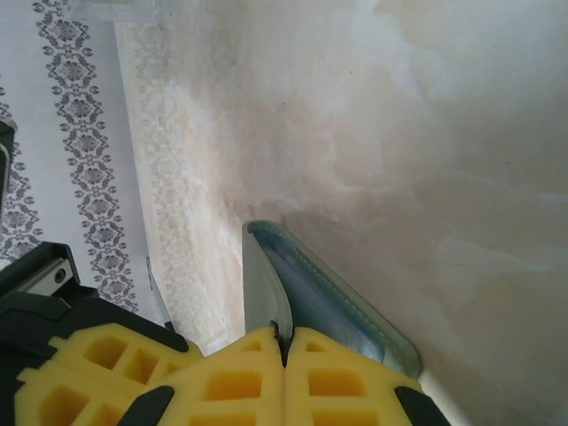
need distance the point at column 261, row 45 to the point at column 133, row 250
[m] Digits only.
0.657
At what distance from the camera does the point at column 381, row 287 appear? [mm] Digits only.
97
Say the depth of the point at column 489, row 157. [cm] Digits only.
6.4
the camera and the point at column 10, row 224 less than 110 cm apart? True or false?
true
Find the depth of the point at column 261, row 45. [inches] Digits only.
5.2
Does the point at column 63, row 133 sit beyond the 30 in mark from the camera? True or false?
false
